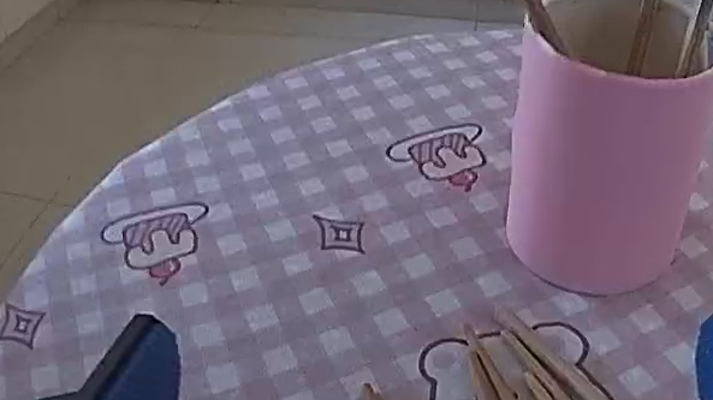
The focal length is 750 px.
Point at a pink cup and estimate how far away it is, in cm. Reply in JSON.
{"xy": [610, 150], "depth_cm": 26.6}
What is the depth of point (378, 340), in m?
0.28
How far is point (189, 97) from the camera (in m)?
1.69
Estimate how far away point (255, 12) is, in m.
2.06
